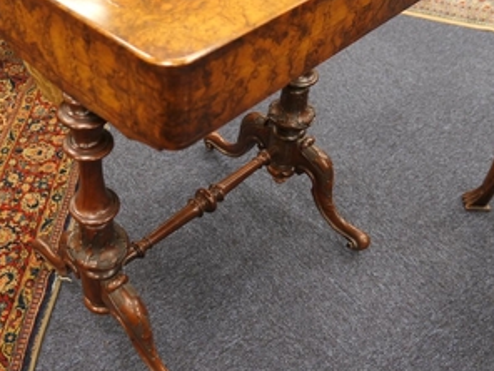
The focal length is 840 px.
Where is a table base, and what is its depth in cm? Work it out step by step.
Location: (112, 243)
Endpoints: (59, 269), (312, 119)
Size in the image = √((312 − 59)² + (269 − 119)²) = 294 px
Physical size ≈ 53.3 cm
Depth = focal length × physical size / size in the image = 840 × 53.3 / 294 = 152.3 cm
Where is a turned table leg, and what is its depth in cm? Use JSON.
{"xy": [104, 248], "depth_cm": 150.1}
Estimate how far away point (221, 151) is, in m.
2.074
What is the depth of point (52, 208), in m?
1.970
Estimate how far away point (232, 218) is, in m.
1.957
